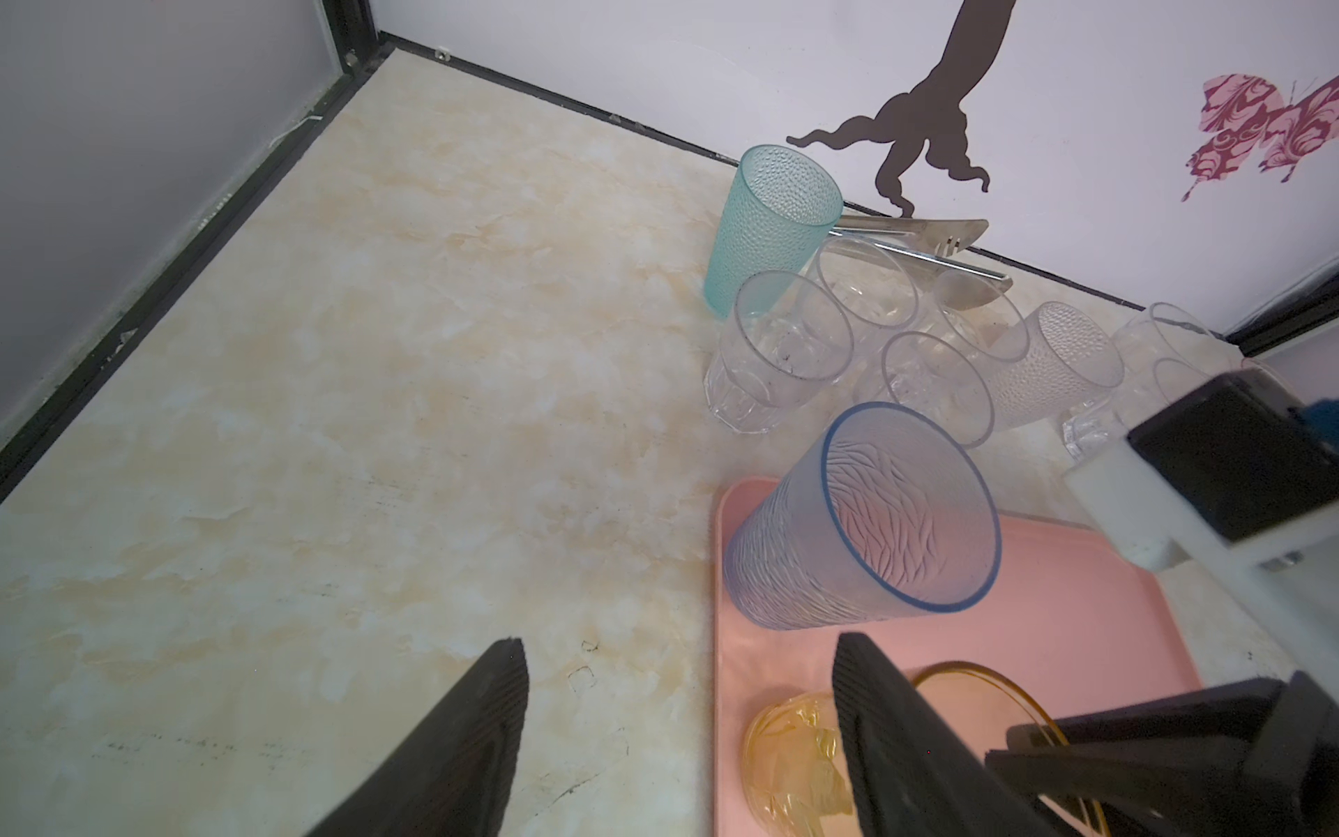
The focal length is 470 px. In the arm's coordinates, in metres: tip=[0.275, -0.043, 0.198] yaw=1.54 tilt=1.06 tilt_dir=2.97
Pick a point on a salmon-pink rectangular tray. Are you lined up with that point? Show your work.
Salmon-pink rectangular tray: at (1071, 626)
Where the gripper would land if lowered vertically: (585, 703)
Error right in the picture ≈ 0.356 m
Error up in the picture ≈ 0.045 m
Picture right, in the arm's axes = (cos(yaw), sin(yaw)) = (cos(1.54), sin(1.54)) = (0.031, 1.000)
Picture up, in the arm's axes = (-sin(yaw), cos(yaw)) = (-1.000, 0.031)
Move = error right · picture right + error up · picture up = 0.356 · (0.031, 1.000) + 0.045 · (-1.000, 0.031) = (-0.034, 0.357) m
New position = tip + move = (0.275, -0.043) + (-0.034, 0.357) = (0.241, 0.314) m
Length of the move = √((-0.034)² + 0.357²) = 0.359 m
Lined up (within 0.02 m)? 0.359 ≥ 0.02, so no
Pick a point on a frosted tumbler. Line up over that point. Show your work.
Frosted tumbler: at (806, 556)
Where the gripper would land if lowered vertically: (585, 703)
Error right in the picture ≈ 0.078 m
Error up in the picture ≈ 0.046 m
Picture right, in the arm's axes = (cos(yaw), sin(yaw)) = (cos(1.54), sin(1.54)) = (0.031, 1.000)
Picture up, in the arm's axes = (-sin(yaw), cos(yaw)) = (-1.000, 0.031)
Move = error right · picture right + error up · picture up = 0.078 · (0.031, 1.000) + 0.046 · (-1.000, 0.031) = (-0.044, 0.079) m
New position = tip + move = (0.275, -0.043) + (-0.044, 0.079) = (0.231, 0.036) m
Length of the move = √((-0.044)² + 0.079²) = 0.090 m
Lined up already (within 0.02 m)? 0.090 ≥ 0.02, so no
